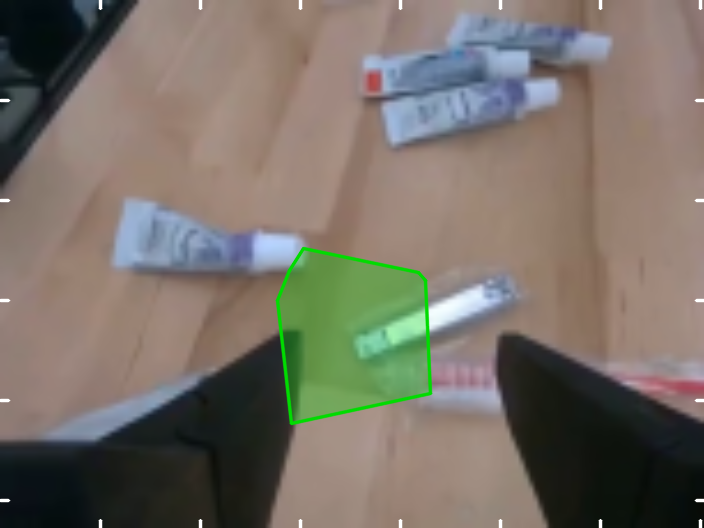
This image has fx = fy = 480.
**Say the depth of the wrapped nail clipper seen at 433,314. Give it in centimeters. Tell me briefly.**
Its depth is about 21.4 centimetres.

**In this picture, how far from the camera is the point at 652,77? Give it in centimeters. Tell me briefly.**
It's 30.0 centimetres away.

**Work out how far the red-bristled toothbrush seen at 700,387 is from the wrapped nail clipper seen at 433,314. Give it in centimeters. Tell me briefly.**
Best guess: 11.7 centimetres.

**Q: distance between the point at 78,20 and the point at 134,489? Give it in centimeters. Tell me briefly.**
Roughly 41.4 centimetres.

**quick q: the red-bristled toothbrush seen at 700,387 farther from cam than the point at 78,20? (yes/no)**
No.

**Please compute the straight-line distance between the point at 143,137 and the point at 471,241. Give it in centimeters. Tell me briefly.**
Roughly 20.6 centimetres.

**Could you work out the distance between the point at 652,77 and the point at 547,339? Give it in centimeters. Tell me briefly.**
It's about 20.5 centimetres.

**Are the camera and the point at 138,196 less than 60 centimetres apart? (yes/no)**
Yes.

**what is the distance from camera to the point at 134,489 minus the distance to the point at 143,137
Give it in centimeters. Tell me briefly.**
Something like -25.4 centimetres.

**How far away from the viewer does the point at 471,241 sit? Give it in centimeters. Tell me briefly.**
Approximately 24.4 centimetres.

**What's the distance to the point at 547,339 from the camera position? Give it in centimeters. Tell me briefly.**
About 21.5 centimetres.

